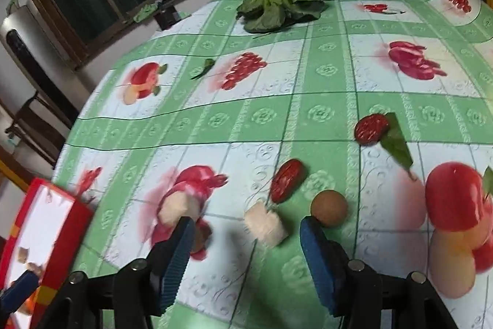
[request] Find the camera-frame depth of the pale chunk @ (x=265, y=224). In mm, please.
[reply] 114 millimeters
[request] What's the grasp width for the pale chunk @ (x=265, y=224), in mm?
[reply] 18 millimeters
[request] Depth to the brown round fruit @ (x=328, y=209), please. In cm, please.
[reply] 11.3 centimeters
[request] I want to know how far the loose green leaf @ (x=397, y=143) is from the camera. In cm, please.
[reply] 13.1 centimeters
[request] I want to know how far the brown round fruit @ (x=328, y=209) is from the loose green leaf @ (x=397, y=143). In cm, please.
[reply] 7.5 centimeters
